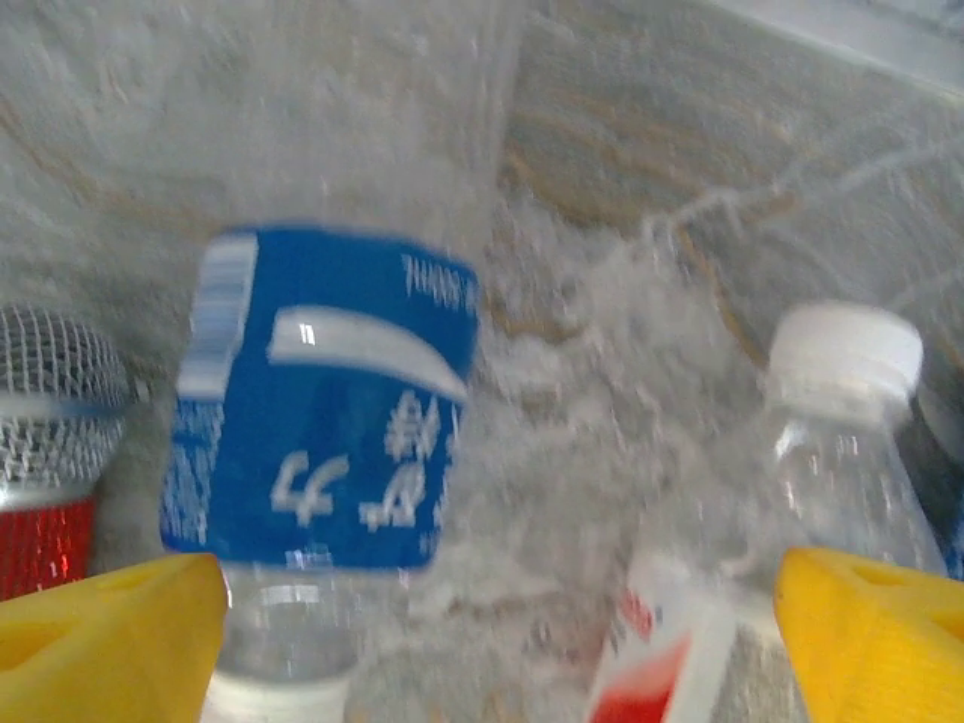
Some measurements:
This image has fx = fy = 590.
Distance from the fingertips to the blue-labelled bottle near (326, 399): 46 millimeters.
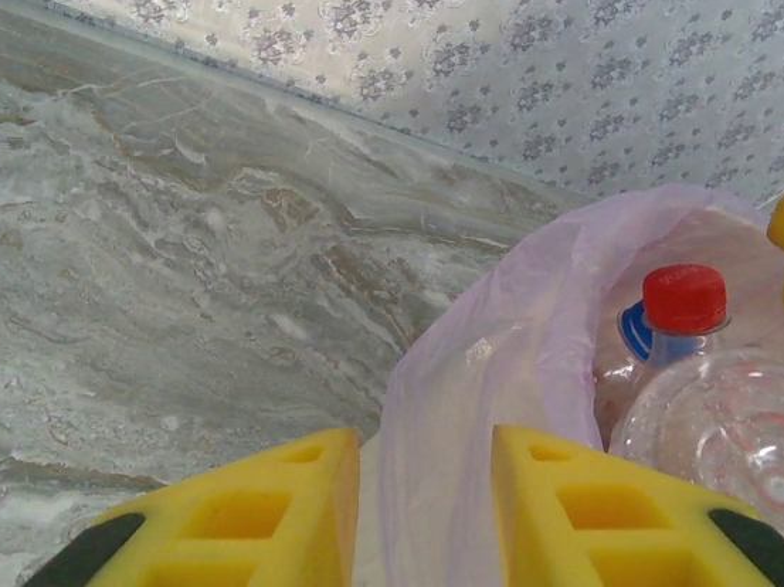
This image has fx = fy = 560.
Distance from the fingertips to the red-capped bottle near (685, 297): 145 millimeters.
